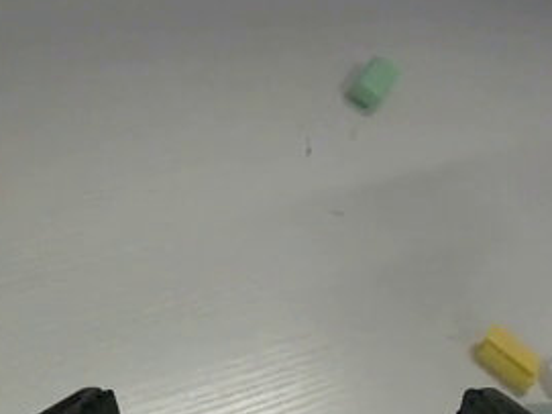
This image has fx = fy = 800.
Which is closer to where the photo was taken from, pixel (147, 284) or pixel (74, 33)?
pixel (147, 284)

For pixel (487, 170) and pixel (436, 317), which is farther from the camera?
pixel (487, 170)

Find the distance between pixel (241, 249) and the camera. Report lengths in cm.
47.5 centimetres

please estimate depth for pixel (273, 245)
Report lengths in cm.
48.5 centimetres

